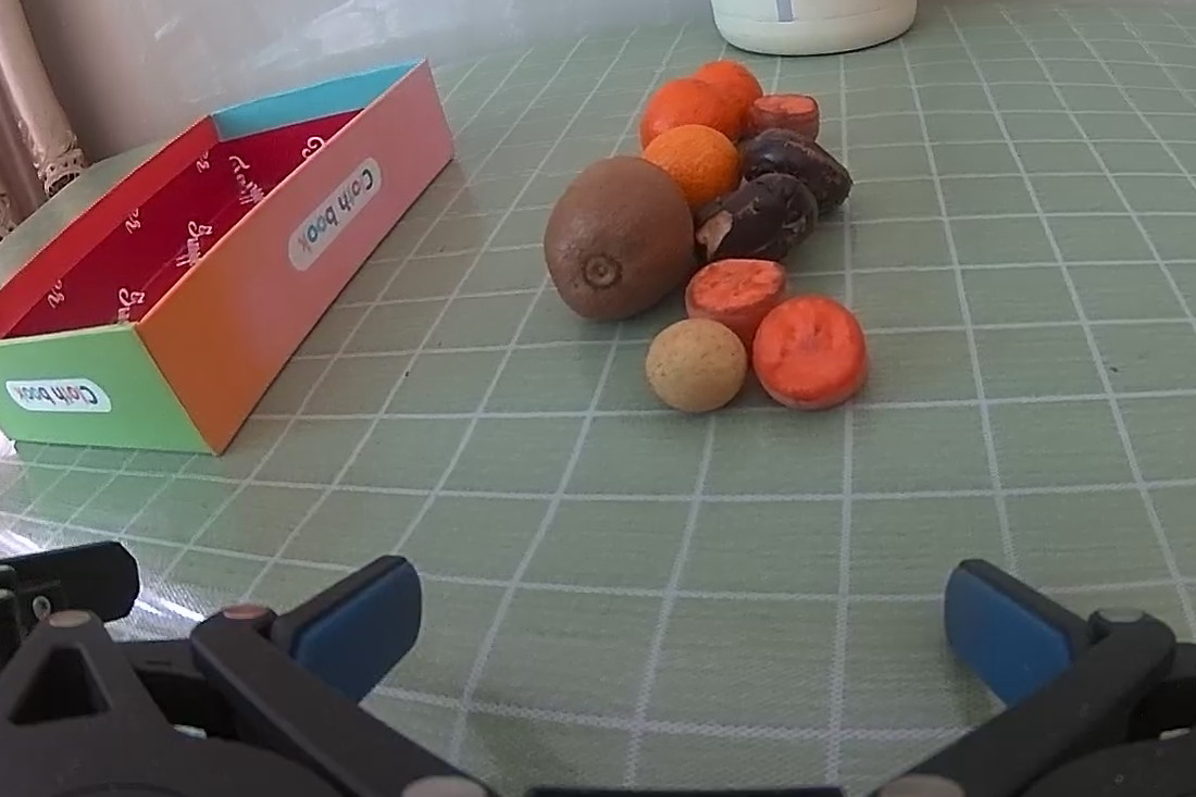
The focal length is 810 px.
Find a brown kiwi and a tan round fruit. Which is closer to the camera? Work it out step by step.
Brown kiwi: pixel (617, 241), depth ≈ 23.5 cm
Tan round fruit: pixel (695, 364), depth ≈ 21.0 cm
Comparison: 21.0 < 23.5
Closer: tan round fruit
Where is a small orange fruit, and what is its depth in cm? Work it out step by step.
Position in the image: (677, 104)
Endpoints: (644, 113), (736, 107)
Apparent size = √((736 - 644)² + (113 - 107)²) = 92 px
True size ≈ 3.7 cm
Distance from the camera = focal length × true size / apparent size = 810 × 3.7 / 92 = 32.6 cm
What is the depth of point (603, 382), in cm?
23.9
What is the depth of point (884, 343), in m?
0.230
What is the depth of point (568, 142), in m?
0.394
